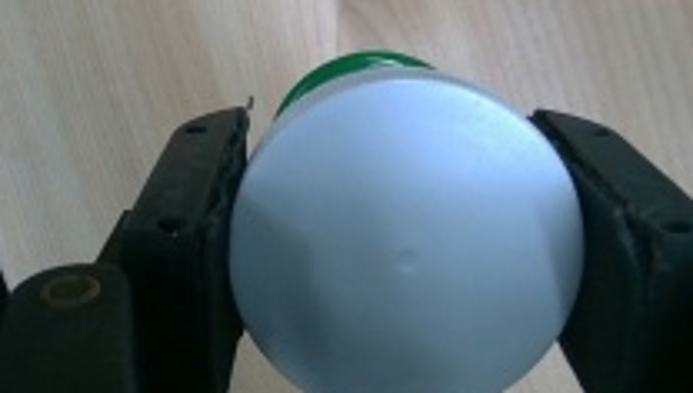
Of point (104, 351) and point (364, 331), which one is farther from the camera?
Point (364, 331).
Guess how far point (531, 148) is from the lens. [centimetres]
Approximately 8.2 centimetres.
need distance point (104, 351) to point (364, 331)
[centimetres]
Approximately 3.0 centimetres.
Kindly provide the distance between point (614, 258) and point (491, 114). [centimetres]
Approximately 2.0 centimetres.
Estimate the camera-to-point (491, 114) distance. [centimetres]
Approximately 8.0 centimetres.
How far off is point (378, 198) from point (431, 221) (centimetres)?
Approximately 0.6 centimetres.
